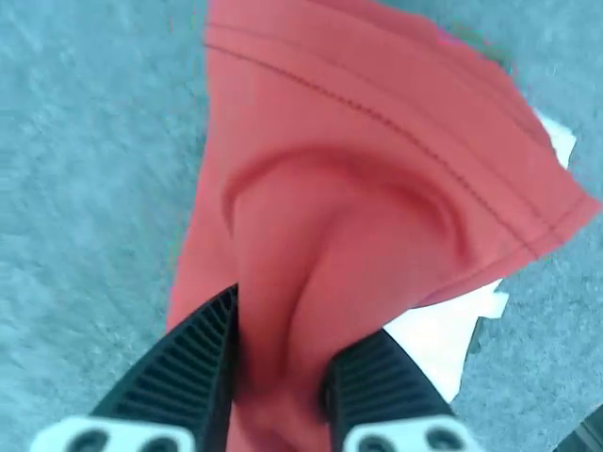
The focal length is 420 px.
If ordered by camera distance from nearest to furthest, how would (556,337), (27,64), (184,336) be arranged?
(184,336) < (27,64) < (556,337)

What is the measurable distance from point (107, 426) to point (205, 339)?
0.106 ft

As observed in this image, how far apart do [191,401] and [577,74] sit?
0.936 feet

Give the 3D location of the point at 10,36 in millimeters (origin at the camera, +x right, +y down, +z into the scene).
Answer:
(-173, -110, 243)

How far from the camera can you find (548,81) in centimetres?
25.9

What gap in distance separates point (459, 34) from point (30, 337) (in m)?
0.317

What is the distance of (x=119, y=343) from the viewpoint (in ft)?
0.857

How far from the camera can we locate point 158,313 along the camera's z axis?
0.855 ft

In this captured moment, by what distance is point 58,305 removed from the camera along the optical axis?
0.257 m

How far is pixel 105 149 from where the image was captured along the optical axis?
0.250 metres

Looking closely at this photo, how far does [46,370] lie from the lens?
26.1cm

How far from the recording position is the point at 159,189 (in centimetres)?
25.2

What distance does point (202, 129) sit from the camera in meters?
0.250

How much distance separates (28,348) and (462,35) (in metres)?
0.323

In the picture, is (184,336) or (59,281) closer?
(184,336)

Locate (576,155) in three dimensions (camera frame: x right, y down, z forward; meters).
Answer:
(0.164, -0.044, 0.263)

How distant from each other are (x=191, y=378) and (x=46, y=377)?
0.228 m

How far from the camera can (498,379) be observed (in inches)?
10.71

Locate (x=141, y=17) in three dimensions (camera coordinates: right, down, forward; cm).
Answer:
(-9.7, -12.0, 24.5)

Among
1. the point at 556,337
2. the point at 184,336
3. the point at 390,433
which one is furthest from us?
the point at 556,337

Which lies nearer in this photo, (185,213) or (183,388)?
(183,388)
